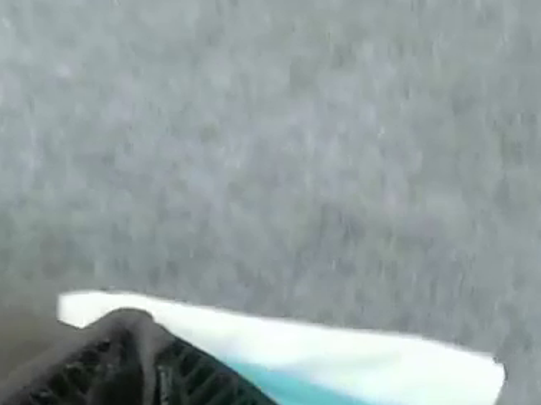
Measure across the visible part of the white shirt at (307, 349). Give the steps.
Real size ≈ 16.5 cm
Endpoints: (88, 290), (495, 401)
Size in the image = √((495 − 88)² + (401 − 290)²) = 422 px
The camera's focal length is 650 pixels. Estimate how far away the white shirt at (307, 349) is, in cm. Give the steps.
Depth = focal length × real size ÷ size in the image = 650 × 16.5 ÷ 422 = 25.4 cm
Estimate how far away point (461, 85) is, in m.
0.30
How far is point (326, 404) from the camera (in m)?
0.24
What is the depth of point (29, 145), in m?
0.26
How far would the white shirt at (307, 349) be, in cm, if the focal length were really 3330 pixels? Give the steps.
Depth = focal length × real size ÷ size in the image = 3330 × 16.5 ÷ 422 = 130.2 cm
